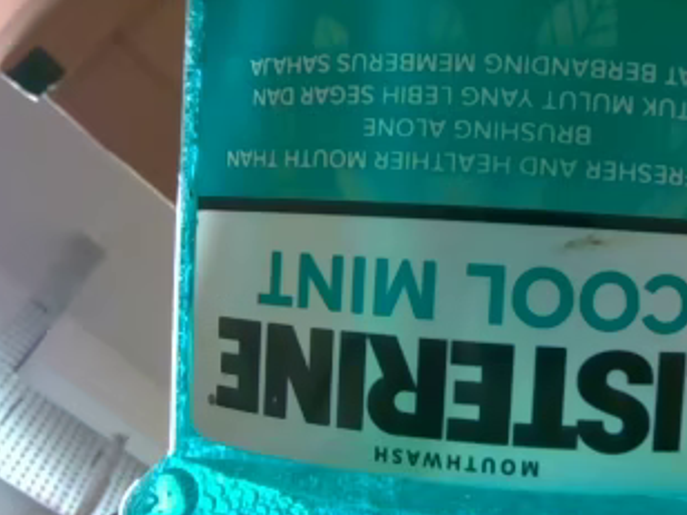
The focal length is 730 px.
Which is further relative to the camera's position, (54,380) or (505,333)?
(54,380)

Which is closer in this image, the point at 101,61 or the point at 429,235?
the point at 429,235

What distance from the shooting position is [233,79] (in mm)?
80

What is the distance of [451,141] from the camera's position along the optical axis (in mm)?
68

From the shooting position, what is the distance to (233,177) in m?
0.079

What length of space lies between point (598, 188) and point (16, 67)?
1.058 metres

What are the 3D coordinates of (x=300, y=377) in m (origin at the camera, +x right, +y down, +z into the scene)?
(-0.004, 0.012, 0.074)

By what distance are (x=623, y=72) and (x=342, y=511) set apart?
0.050m

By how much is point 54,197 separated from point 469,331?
9.468 ft

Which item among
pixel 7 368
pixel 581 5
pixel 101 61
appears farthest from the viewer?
pixel 7 368

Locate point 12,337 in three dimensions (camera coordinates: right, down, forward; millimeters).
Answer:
(-959, 238, 2323)

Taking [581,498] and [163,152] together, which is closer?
[581,498]

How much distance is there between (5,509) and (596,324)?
2.249 metres

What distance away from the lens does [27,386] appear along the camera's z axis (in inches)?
89.13

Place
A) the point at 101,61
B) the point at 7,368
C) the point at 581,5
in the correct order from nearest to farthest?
the point at 581,5 → the point at 101,61 → the point at 7,368

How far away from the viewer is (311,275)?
74mm

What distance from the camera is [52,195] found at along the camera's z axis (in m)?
2.760

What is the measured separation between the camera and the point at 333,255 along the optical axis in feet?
0.239

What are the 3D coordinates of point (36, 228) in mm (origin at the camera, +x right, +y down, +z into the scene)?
(-1015, -97, 2648)

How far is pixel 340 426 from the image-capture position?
0.072 metres

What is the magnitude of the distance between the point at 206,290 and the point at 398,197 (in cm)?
2.5

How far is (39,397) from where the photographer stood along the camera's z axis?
7.453 feet
